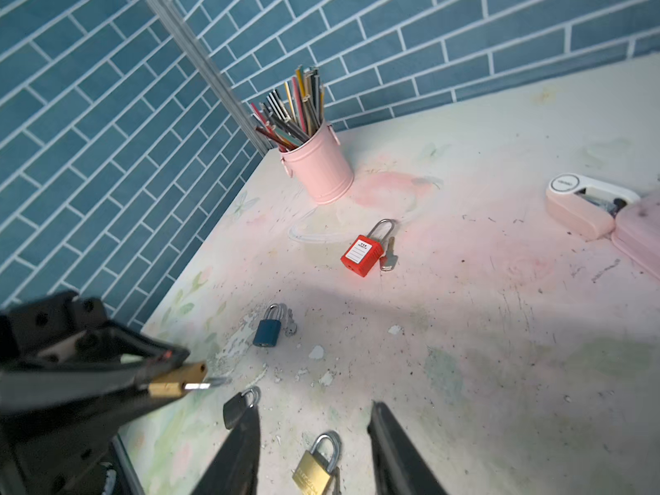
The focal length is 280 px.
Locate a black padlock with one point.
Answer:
(236, 409)

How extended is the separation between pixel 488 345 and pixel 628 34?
1.405 ft

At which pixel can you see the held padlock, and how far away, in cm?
(177, 378), 13.4 cm

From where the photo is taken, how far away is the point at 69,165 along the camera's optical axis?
1.787 ft

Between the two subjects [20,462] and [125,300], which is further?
[125,300]

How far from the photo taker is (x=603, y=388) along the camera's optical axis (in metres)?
0.21

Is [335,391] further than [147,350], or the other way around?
[335,391]

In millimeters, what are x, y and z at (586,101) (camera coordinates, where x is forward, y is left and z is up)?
(376, -317, 170)

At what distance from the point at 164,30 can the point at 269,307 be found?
0.70 meters

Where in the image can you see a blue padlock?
(267, 331)

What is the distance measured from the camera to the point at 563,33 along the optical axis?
41.5 cm

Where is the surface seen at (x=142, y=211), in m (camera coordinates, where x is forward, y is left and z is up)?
(0.652, 0.457, 0.080)

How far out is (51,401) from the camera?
12.0 cm

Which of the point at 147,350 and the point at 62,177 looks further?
the point at 62,177

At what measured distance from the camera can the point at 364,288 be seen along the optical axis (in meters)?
0.37

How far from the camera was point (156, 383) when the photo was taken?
0.13 metres

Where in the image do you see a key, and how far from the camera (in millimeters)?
(389,256), 378 millimeters

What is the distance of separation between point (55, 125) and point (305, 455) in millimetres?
718

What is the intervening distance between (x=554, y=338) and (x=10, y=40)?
0.90 metres

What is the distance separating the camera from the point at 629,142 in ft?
1.04

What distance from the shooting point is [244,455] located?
69mm
